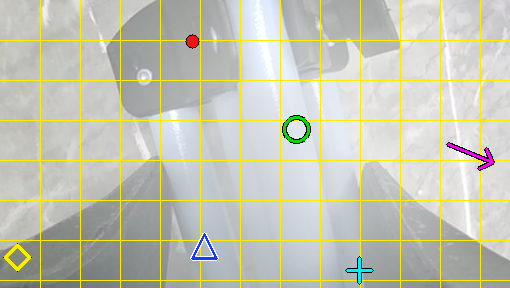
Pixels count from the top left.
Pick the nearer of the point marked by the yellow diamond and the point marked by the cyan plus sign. the point marked by the yellow diamond
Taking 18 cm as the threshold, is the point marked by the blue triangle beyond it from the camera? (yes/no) no
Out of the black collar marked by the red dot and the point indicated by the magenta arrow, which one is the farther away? the point indicated by the magenta arrow
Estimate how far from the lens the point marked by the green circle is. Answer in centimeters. ~11.1 cm
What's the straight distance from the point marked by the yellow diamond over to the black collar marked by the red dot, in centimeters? ~5.6 cm
